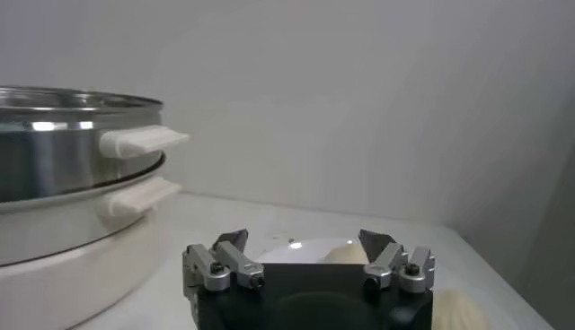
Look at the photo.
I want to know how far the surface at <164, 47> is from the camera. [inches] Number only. 23.6
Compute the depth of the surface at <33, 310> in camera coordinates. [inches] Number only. 10.0
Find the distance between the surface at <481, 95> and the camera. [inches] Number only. 21.1
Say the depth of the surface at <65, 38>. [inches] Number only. 24.7
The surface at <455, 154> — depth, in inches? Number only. 22.4
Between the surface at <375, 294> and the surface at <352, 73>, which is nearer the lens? surface at <375, 294>
